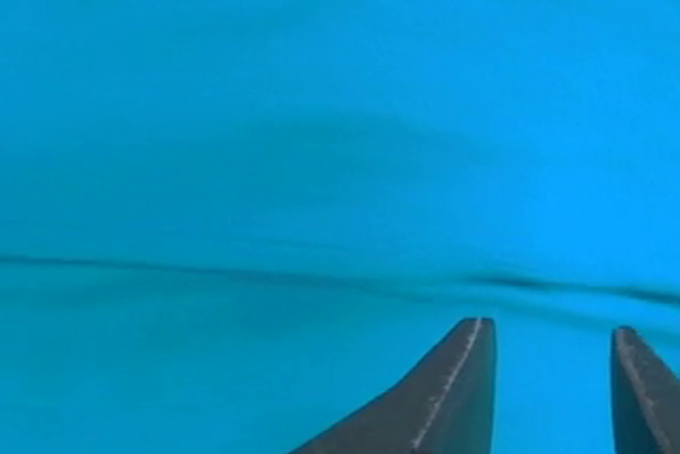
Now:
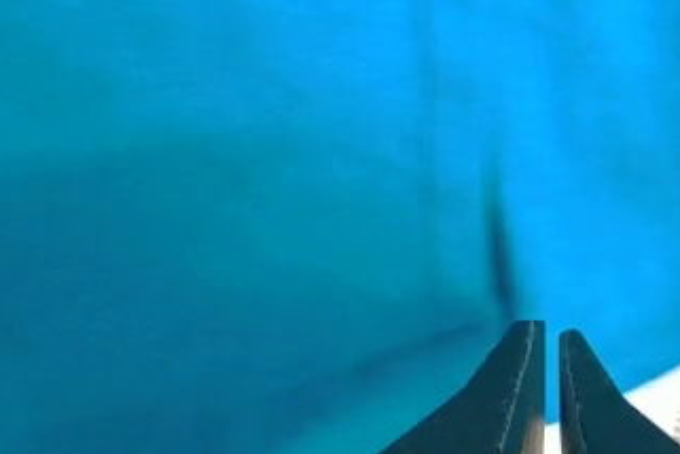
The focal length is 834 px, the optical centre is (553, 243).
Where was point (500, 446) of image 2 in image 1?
on the gripper
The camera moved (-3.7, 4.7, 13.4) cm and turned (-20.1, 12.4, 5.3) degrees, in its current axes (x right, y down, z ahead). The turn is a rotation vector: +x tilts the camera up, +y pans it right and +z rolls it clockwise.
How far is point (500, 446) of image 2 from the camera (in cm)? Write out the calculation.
Same point in image 1: it moves with the camera, so can't triangulate
Estimated depth ≈ 8.9 cm
